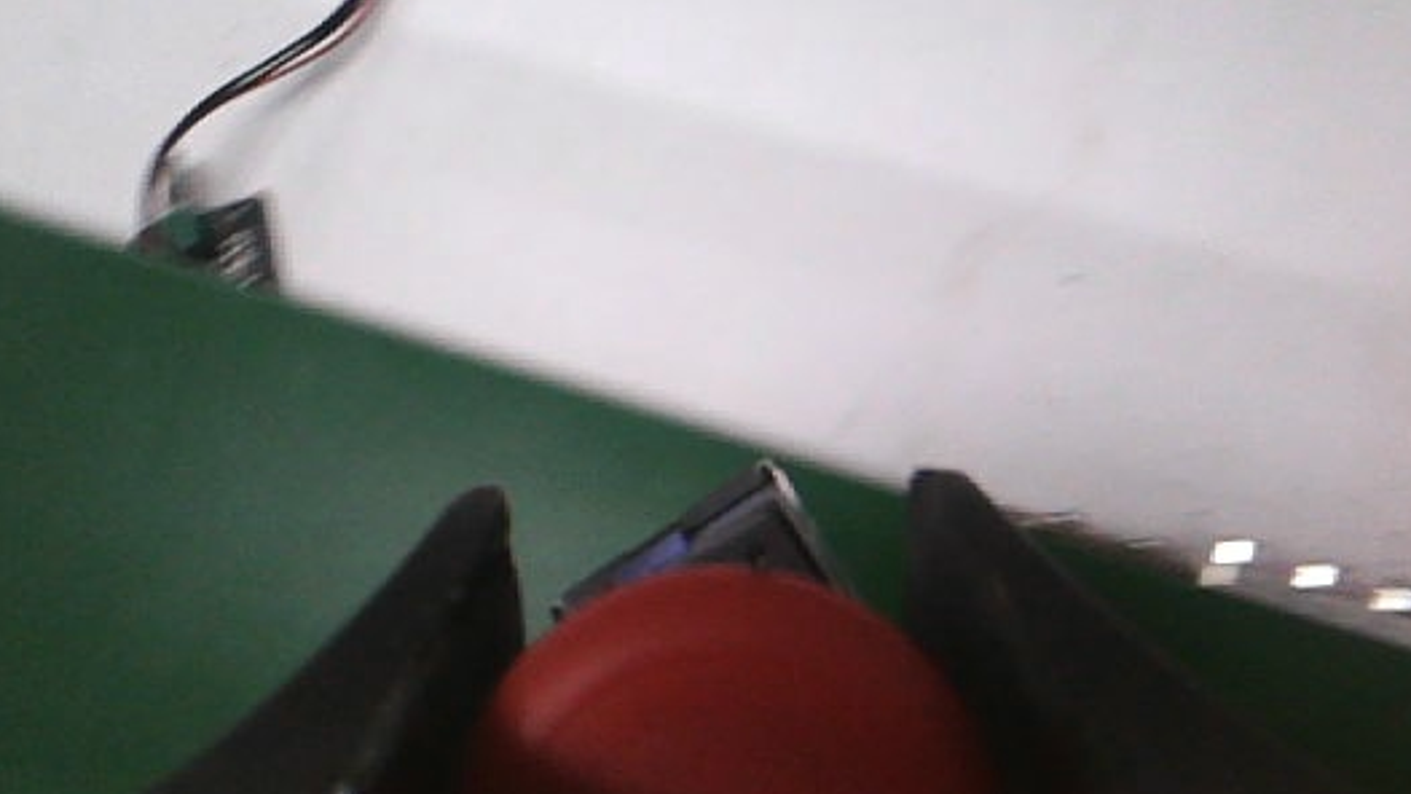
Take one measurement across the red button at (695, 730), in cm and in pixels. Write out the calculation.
True size ≈ 3.2 cm
Opposite edges: (484, 730), (969, 730)
Apparent size = 969 − 484 = 485 px
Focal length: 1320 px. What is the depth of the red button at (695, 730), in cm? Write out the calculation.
Distance from the camera = focal length × true size / apparent size = 1320 × 3.2 / 485 = 8.7 cm
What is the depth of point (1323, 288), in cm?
30.4
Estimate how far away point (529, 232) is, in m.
0.331
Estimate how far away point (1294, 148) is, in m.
0.313
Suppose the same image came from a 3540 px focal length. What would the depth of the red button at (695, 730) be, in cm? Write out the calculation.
Distance from the camera = focal length × true size / apparent size = 3540 × 3.2 / 485 = 23.4 cm
